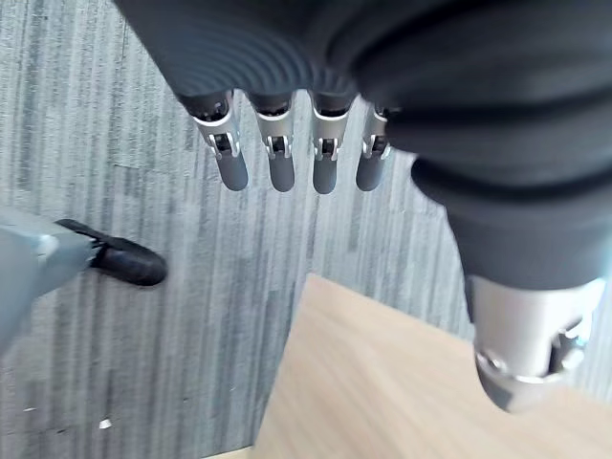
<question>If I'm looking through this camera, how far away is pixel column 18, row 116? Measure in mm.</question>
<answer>453 mm</answer>
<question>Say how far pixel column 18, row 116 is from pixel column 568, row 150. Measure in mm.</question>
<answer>677 mm</answer>
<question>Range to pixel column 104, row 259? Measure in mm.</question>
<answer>495 mm</answer>
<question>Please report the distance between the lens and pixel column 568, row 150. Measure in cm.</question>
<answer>3.9 cm</answer>
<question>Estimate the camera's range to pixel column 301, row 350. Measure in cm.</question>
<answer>57.8 cm</answer>
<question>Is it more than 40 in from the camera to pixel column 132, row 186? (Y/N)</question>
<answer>N</answer>
